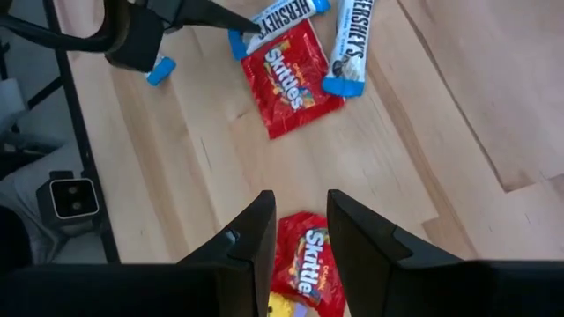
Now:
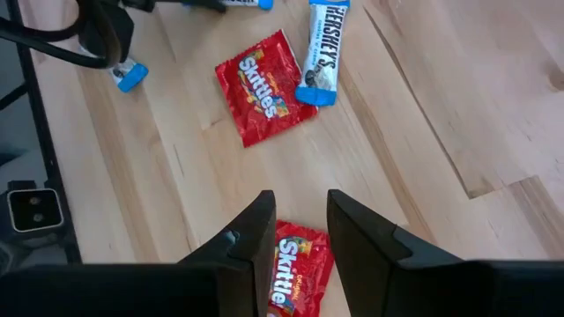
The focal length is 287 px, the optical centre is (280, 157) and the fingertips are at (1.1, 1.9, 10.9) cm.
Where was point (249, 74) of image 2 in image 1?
[275, 65]
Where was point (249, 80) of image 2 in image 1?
[275, 72]
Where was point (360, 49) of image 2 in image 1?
[389, 37]
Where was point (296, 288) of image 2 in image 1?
[322, 278]
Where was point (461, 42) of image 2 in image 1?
[499, 27]
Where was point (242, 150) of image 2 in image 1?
[268, 142]
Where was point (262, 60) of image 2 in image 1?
[288, 51]
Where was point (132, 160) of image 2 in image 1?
[161, 152]
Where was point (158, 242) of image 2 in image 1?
[186, 231]
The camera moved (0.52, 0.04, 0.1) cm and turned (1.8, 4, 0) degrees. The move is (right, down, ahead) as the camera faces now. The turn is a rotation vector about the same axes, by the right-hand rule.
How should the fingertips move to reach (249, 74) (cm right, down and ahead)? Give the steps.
In image 1: (275, 65)
Lens distortion: small
Without the rotation = (275, 65) rotated by (-1.8, -4, 0) degrees = (255, 75)
Parallax in x = 255 - 249 = 6 px, too small to triangulate
Estimated depth ≈ 25.1 cm
Right of the camera = (x - centre x) · depth / focal length = (249 - 280) · 25.1 / 287 = -2.7 cm
Down from the camera = (y - centre y) · depth / focal length = (74 - 157) · 25.1 / 287 = -7.3 cm
From the fingertips = (right, down, depth) - fingertips = (-2.7, -7.3, 25.1) - (1.1, 1.9, 10.9) = (-3.8, -9.2, 14.2) cm
Would the fingertips close on that exact spot? no
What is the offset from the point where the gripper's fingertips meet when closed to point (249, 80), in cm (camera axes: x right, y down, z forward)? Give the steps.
In image 1: (275, 72)
Lens distortion: small
Without the rotation = (275, 72) rotated by (-1.8, -4, 0) degrees = (255, 81)
Parallax in x = 255 - 249 = 6 px, too small to triangulate
Estimated depth ≈ 25.1 cm
Right of the camera = (x - centre x) · depth / focal length = (249 - 280) · 25.1 / 287 = -2.7 cm
Down from the camera = (y - centre y) · depth / focal length = (80 - 157) · 25.1 / 287 = -6.7 cm
From the fingertips = (right, down, depth) - fingertips = (-2.7, -6.7, 25.1) - (1.1, 1.9, 10.9) = (-3.8, -8.6, 14.2) cm
Would the fingertips close on that exact spot? no
